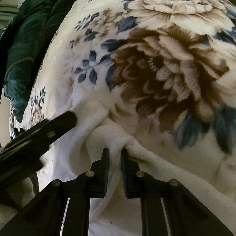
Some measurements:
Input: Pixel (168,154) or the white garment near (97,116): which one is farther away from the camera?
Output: The white garment near (97,116).
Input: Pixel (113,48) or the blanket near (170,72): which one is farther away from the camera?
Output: Pixel (113,48).
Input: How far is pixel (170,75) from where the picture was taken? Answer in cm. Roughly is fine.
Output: 9 cm.
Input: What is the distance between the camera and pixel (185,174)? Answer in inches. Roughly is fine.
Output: 3 in.
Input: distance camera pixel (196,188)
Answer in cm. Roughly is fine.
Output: 7 cm.
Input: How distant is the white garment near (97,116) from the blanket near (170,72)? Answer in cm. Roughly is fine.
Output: 9 cm.
